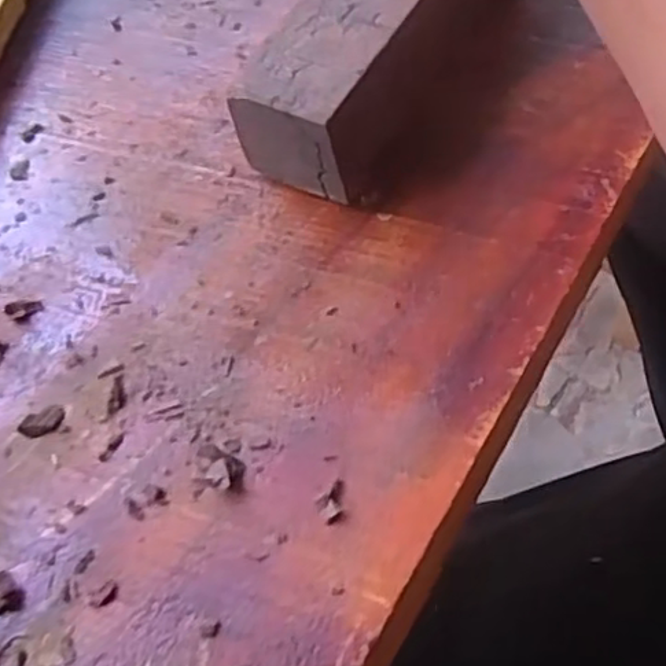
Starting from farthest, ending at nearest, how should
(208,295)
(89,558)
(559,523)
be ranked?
(559,523) > (208,295) > (89,558)

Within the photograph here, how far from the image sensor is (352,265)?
240mm

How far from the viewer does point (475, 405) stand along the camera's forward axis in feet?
0.692

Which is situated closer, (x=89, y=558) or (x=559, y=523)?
(x=89, y=558)

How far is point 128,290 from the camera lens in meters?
0.251

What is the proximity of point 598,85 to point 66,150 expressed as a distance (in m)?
0.185

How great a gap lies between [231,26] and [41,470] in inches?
6.90

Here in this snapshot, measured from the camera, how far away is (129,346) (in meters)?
0.240

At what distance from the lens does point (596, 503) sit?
1.465ft

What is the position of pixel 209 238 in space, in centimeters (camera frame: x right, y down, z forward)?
(-3.7, -3.1, 25.5)

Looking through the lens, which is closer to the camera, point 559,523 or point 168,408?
point 168,408

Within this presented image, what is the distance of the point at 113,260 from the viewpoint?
0.846 feet

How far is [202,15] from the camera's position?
31.4 centimetres

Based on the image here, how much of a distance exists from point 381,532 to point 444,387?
40 mm

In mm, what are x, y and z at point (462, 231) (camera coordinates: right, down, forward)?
(40, -31, 239)

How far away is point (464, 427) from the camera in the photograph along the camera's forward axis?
0.208 metres

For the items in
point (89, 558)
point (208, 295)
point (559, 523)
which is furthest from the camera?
point (559, 523)

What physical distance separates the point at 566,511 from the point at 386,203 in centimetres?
27.0

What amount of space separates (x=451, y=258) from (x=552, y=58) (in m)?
0.094

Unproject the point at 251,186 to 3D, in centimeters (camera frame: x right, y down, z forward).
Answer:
(-2.5, -4.9, 26.3)

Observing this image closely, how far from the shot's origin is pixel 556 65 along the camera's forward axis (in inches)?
10.54

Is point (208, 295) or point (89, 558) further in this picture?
point (208, 295)
